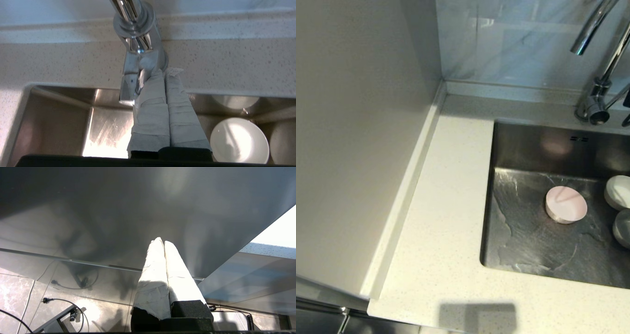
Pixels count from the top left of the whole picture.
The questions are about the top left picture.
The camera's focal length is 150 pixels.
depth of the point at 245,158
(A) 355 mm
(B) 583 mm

A

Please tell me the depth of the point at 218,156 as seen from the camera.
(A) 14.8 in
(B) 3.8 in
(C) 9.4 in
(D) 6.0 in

A

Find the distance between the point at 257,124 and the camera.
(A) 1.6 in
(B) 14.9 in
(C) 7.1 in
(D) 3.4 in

B

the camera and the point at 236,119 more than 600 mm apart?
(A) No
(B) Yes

A

